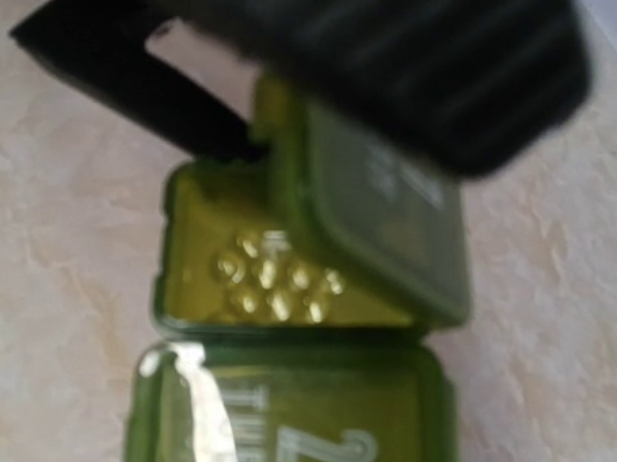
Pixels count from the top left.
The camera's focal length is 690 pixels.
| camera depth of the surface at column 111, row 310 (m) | 0.271 |
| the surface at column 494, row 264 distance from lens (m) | 0.368 |
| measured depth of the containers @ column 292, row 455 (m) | 0.078 |
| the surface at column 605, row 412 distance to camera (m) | 0.345 |
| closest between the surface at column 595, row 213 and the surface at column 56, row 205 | surface at column 56, row 205 |
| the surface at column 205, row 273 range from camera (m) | 0.092 |
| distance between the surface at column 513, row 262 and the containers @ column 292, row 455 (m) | 0.318 |
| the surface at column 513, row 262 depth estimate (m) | 0.375 |
